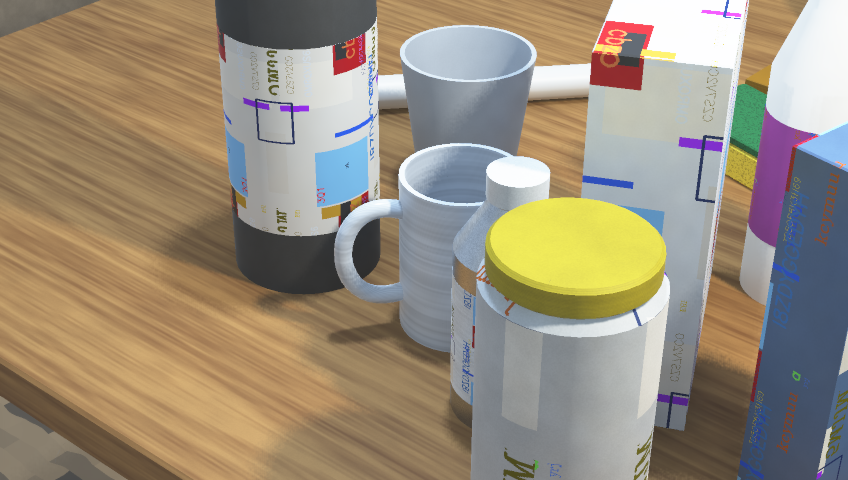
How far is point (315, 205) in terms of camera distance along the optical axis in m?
0.768

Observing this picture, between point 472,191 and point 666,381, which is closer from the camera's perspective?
point 666,381

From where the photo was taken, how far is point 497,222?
58.5 centimetres

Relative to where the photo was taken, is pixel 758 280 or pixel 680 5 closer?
pixel 680 5

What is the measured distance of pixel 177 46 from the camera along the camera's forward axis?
3.594 feet

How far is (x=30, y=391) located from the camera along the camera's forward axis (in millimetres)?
735

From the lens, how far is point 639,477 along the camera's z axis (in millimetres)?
611

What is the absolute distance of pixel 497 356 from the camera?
0.574 m

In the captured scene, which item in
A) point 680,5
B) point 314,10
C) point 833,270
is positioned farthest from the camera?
point 314,10

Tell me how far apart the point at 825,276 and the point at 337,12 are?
0.289 m

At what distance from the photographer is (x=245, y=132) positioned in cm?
75.3

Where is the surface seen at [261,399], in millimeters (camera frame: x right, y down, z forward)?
(-85, 83, 716)

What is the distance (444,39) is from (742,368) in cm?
29.8

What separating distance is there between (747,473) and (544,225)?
169mm

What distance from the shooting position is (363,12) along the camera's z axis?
728 millimetres

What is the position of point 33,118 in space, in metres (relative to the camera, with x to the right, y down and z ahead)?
(-0.282, -0.088, 0.988)

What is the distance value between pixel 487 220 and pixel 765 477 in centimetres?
17.7
